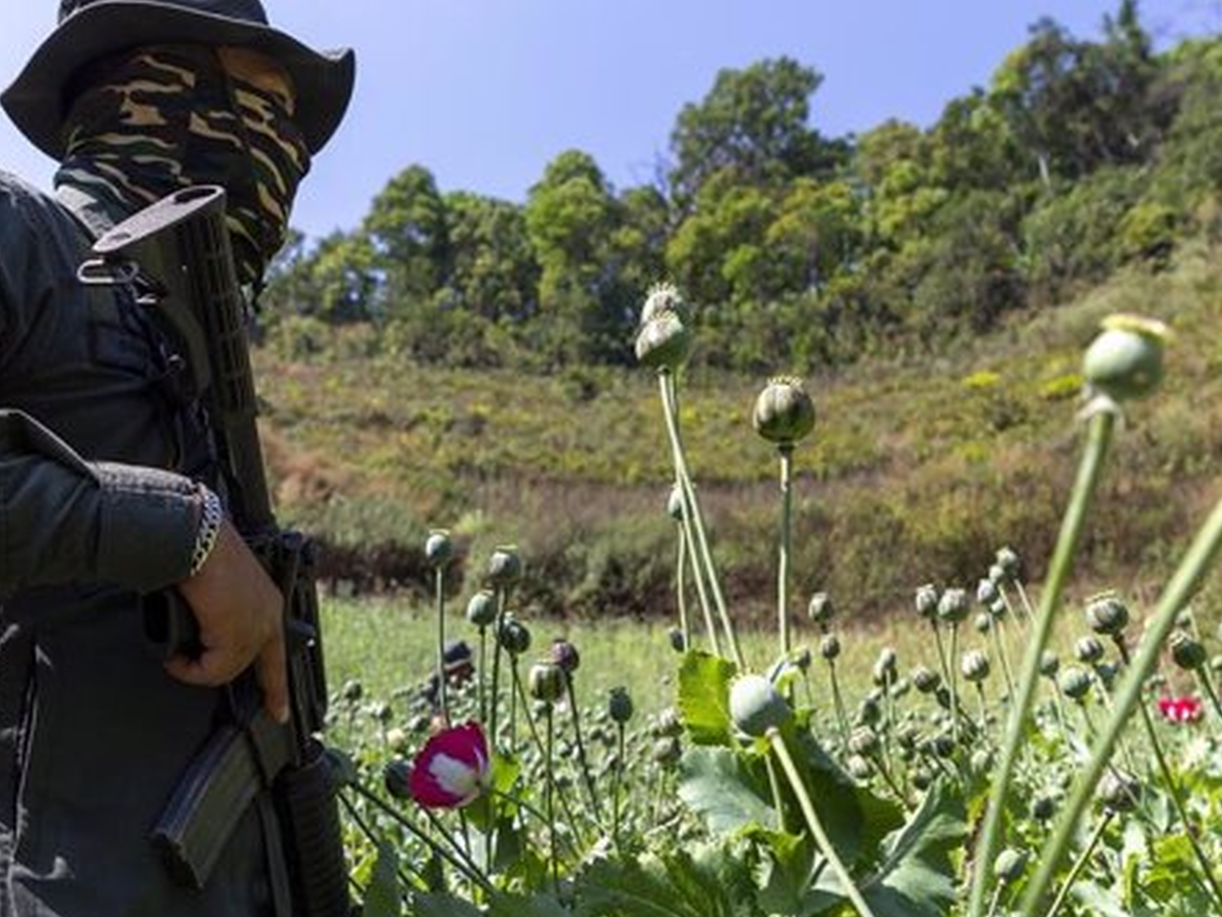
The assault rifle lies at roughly 148 centimetres from the camera.
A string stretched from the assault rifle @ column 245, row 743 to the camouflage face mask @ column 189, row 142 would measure 61 centimetres.
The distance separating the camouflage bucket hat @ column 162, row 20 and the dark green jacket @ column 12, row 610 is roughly 60 centimetres.
